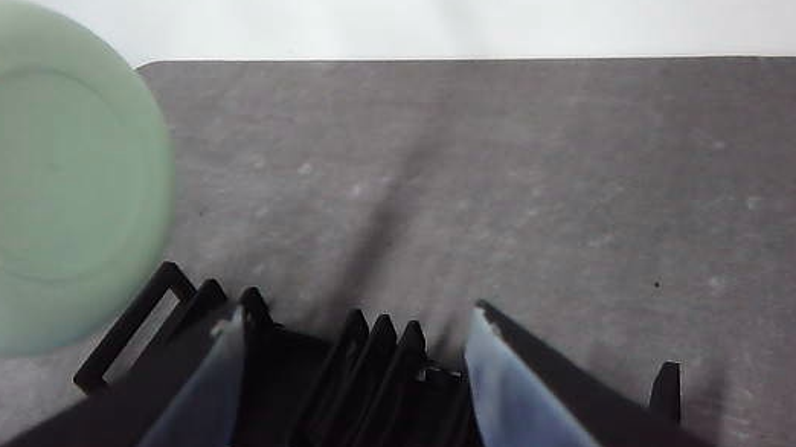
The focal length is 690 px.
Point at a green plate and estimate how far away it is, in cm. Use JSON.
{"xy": [19, 157], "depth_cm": 31.9}
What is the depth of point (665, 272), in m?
0.52
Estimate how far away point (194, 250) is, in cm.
70.9
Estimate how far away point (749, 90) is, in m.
0.63
